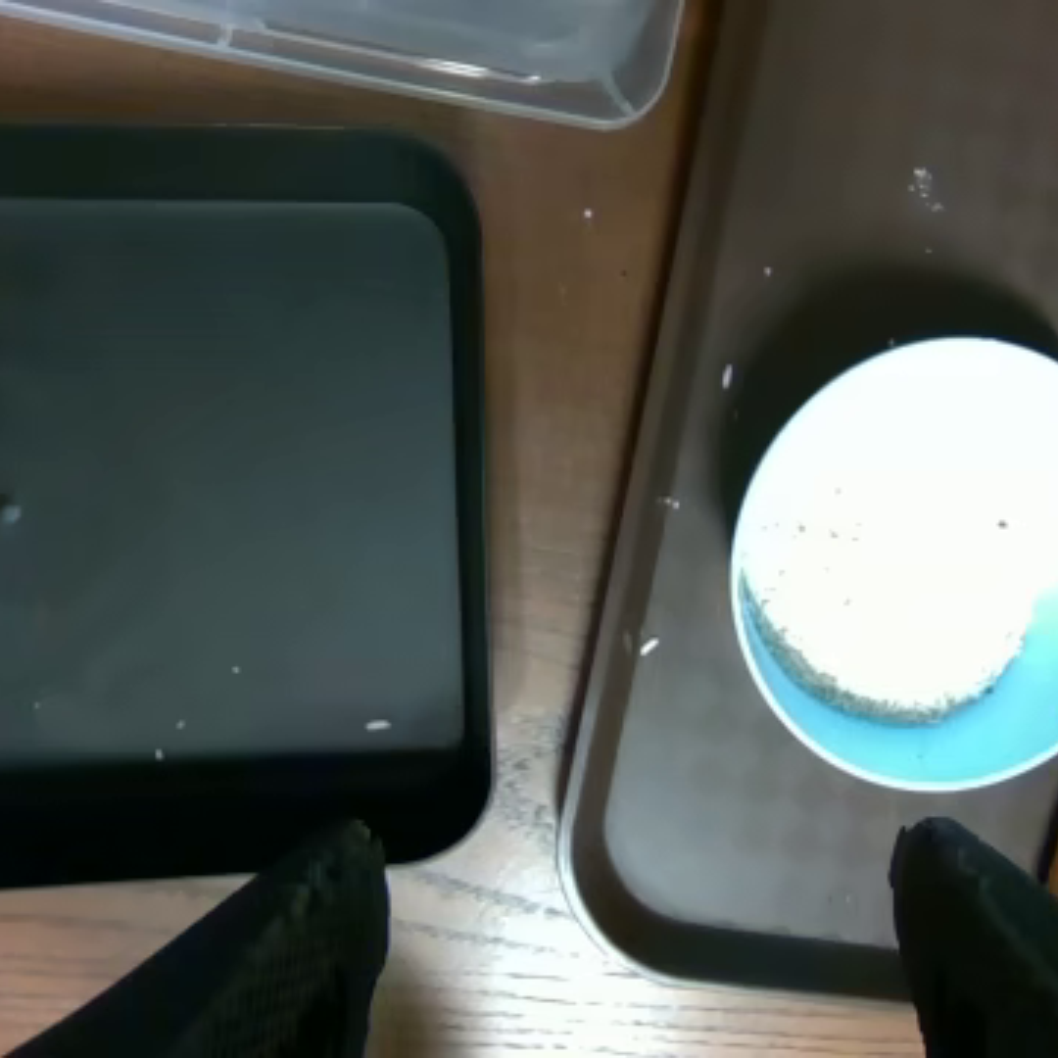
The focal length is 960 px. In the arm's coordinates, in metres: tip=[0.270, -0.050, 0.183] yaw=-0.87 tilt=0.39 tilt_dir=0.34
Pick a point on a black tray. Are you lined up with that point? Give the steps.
Black tray: at (86, 627)
Going straight down, the gripper lands at: (539, 582)
Error right in the image ≈ -0.128 m
Error up in the image ≈ -0.011 m
Image right, in the arm's axes = (cos(yaw), sin(yaw)) = (cos(-0.87), sin(-0.87)) = (0.645, -0.764)
Image up, in the arm's axes = (-sin(yaw), cos(yaw)) = (0.764, 0.645)
Move = error right × image right + error up × image up = -0.128 × (0.645, -0.764) + (-0.011) × (0.764, 0.645) = (-0.091, 0.091) m
Target = tip + move = (0.270, -0.050) + (-0.091, 0.091) = (0.179, 0.041) m
Length of the move = √((-0.091)² + 0.091²) = 0.129 m
Lined up (within 0.02 m)? 0.129 ≥ 0.02, so no
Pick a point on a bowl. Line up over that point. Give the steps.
Bowl: at (956, 471)
Going straight down, the gripper lands at: (539, 582)
Error right in the image ≈ 0.123 m
Error up in the image ≈ 0.034 m
Image right, in the arm's axes = (cos(yaw), sin(yaw)) = (cos(-0.87), sin(-0.87)) = (0.645, -0.764)
Image up, in the arm's axes = (-sin(yaw), cos(yaw)) = (0.764, 0.645)
Move = error right × image right + error up × image up = 0.123 × (0.645, -0.764) + 0.034 × (0.764, 0.645) = (0.105, -0.072) m
Target = tip + move = (0.270, -0.050) + (0.105, -0.072) = (0.375, -0.122) m
Length of the move = √(0.105² + (-0.072)²) = 0.127 m
Already lined up (within 0.02 m)? 0.127 ≥ 0.02, so no
